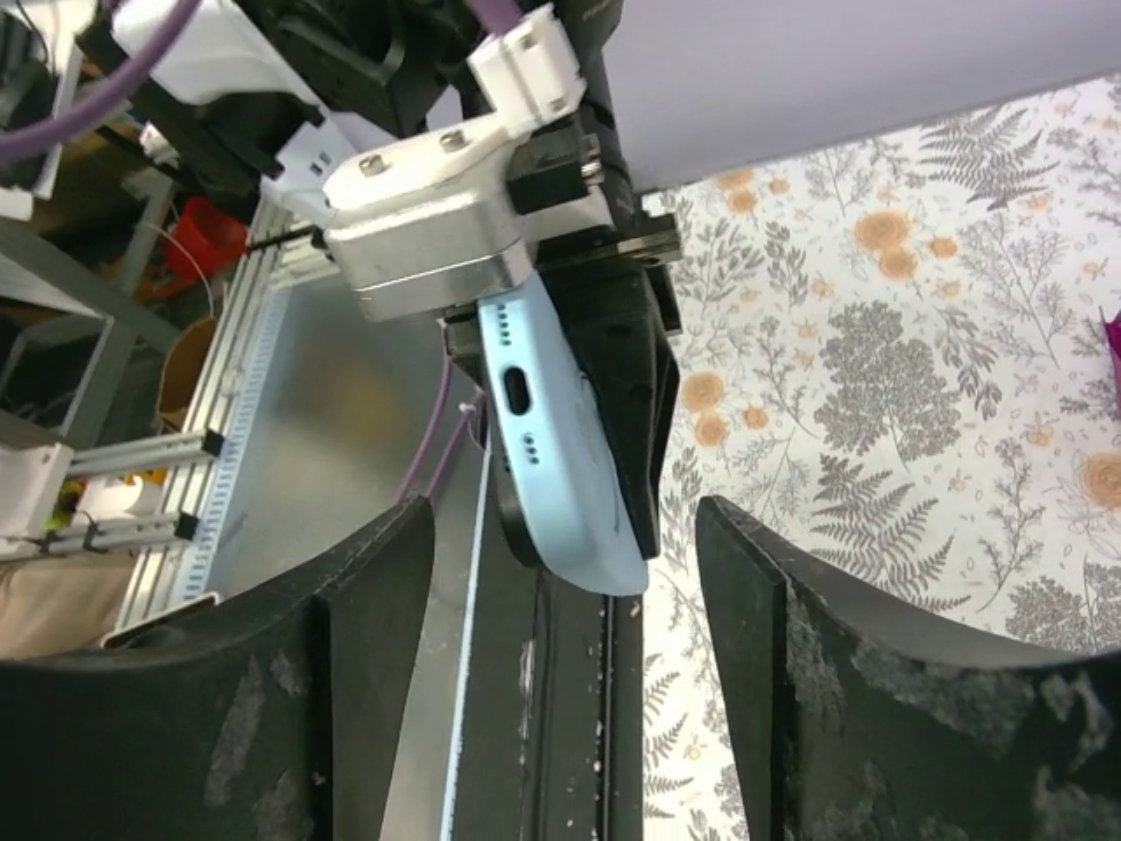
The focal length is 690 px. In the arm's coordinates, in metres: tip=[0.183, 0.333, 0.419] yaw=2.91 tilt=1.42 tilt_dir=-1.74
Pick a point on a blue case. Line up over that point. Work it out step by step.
Blue case: pixel (563, 465)
Spot straight below the gripper: (559, 517)
Error right in the image ~ 0.003 m
Error up in the image ~ 0.009 m
Image right, in the arm's axes = (cos(yaw), sin(yaw)) = (cos(2.91), sin(2.91)) = (-0.973, 0.230)
Image up, in the arm's axes = (-sin(yaw), cos(yaw)) = (-0.230, -0.973)
Move = error right * image right + error up * image up = 0.003 * (-0.973, 0.230) + 0.009 * (-0.230, -0.973) = (-0.005, -0.008) m
New position = tip + move = (0.183, 0.333) + (-0.005, -0.008) = (0.178, 0.325) m
Distance to move = sqrt((-0.005)**2 + (-0.008)**2) = 0.009 m
Lined up to begin with (within 0.02 m)? 0.009 < 0.02, so yes
